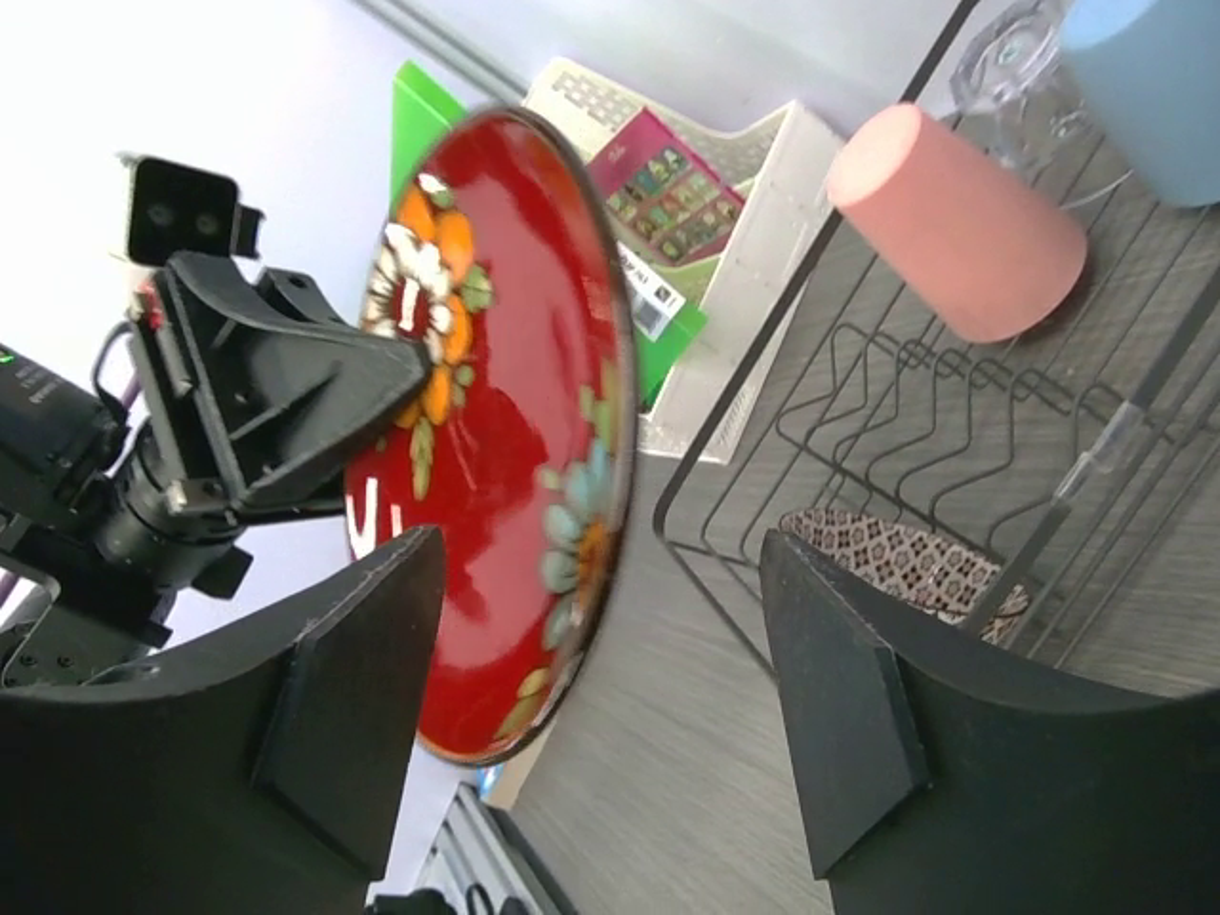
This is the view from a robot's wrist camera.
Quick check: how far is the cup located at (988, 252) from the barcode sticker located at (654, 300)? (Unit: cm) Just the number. 25.7
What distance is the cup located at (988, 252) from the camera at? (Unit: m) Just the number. 0.386
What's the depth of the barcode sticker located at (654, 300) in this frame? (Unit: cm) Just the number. 58.4
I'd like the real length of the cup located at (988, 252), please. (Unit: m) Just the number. 0.144
